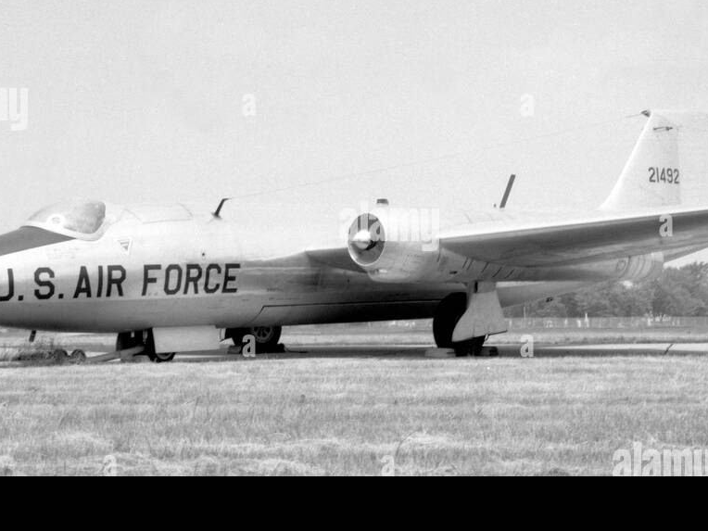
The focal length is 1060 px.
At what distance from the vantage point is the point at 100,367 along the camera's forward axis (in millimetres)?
17736

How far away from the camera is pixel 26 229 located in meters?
18.5

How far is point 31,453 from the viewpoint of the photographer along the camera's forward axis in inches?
330

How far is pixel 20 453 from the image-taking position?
8405 mm

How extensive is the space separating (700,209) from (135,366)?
10.6m

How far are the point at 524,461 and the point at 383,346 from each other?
23.5m

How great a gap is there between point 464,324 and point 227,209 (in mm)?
5521

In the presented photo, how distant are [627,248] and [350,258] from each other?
608 centimetres

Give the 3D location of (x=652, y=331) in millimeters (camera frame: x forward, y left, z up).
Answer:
(45583, -12944, -2850)

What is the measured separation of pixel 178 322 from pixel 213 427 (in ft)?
35.1

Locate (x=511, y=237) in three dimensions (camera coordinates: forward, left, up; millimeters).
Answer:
(20693, -3074, 544)

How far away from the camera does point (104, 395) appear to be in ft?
42.1

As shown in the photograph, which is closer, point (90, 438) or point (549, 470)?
point (549, 470)

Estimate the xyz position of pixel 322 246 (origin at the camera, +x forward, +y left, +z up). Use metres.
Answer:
(22.04, 0.66, 0.38)

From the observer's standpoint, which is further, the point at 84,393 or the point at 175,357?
the point at 175,357

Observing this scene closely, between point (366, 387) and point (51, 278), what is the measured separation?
6.92 metres

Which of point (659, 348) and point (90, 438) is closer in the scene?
point (90, 438)

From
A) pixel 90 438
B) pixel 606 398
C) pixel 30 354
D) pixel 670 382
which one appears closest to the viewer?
pixel 90 438

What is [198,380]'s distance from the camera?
14980 millimetres

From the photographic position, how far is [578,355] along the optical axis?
2239 centimetres

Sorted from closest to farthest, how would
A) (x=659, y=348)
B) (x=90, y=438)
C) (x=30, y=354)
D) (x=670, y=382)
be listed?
(x=90, y=438) < (x=670, y=382) < (x=30, y=354) < (x=659, y=348)

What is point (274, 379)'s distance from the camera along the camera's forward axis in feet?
49.2

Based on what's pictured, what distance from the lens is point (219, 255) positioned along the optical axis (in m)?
20.4
